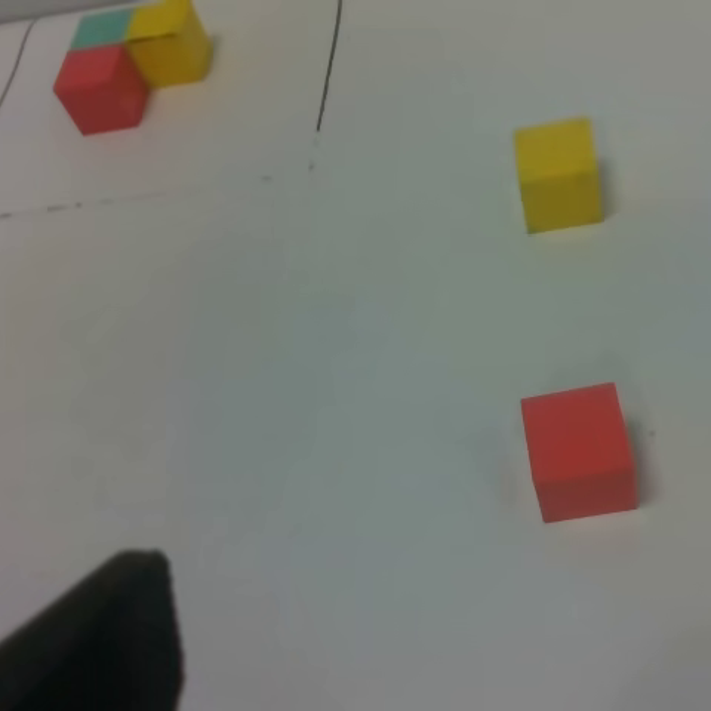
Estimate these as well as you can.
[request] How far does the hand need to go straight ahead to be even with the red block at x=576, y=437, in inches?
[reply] 9 inches
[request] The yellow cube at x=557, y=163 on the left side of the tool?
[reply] nope
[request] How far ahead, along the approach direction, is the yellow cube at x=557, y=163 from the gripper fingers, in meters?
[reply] 0.36 meters
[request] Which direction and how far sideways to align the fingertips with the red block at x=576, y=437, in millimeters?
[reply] 55 millimeters to the right
